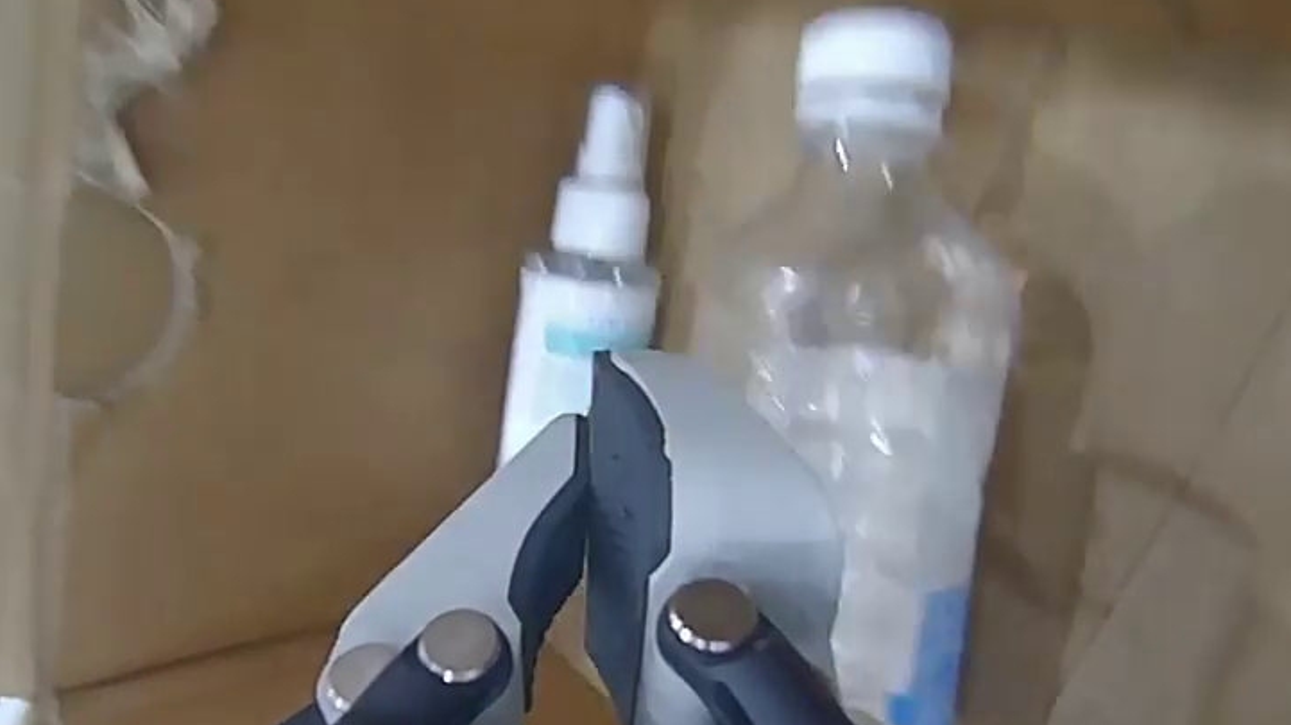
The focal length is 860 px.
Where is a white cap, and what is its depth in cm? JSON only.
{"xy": [598, 206], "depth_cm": 23.5}
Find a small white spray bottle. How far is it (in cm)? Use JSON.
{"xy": [591, 292], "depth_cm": 23.3}
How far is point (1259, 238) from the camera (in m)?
0.152
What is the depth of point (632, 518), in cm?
10.9
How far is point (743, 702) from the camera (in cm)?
8.2
